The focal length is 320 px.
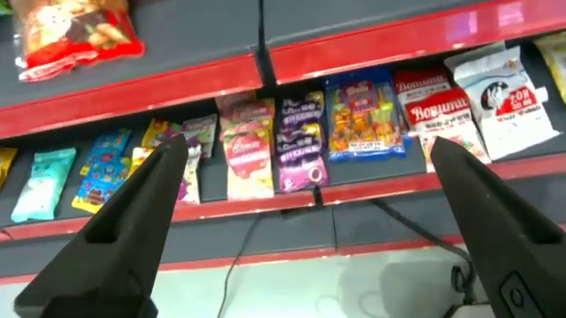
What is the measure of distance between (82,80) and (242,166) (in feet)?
1.279

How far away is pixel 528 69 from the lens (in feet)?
2.286

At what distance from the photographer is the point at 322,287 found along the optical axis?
104.8cm

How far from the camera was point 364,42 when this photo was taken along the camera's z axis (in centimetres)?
32.6

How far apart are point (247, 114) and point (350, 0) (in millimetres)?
489

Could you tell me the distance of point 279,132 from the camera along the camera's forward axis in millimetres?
763

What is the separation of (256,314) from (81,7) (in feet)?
3.268

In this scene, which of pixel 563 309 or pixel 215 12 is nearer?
pixel 563 309

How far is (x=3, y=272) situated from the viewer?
1.219 metres

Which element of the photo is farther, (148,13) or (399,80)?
(399,80)

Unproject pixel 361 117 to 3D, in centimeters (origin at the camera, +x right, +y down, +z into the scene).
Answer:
(17.4, -9.1, 70.4)

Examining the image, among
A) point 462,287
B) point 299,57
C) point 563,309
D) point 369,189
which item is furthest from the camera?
point 462,287

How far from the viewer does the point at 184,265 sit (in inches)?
43.75

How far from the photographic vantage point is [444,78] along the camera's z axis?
70.4cm

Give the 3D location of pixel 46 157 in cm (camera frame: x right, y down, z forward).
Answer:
(-66.9, -0.5, 90.7)

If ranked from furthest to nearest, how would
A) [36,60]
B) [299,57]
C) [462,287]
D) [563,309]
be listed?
[462,287] > [36,60] > [299,57] > [563,309]

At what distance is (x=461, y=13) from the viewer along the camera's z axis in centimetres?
30.6

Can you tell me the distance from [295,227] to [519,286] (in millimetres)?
1003

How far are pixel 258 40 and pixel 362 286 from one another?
35.98 inches

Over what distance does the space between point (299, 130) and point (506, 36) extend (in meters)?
0.474

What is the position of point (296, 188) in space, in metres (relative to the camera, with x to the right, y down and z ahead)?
(0.030, 0.066, 0.687)

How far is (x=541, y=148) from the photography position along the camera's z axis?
618 millimetres

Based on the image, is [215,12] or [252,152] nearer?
[215,12]
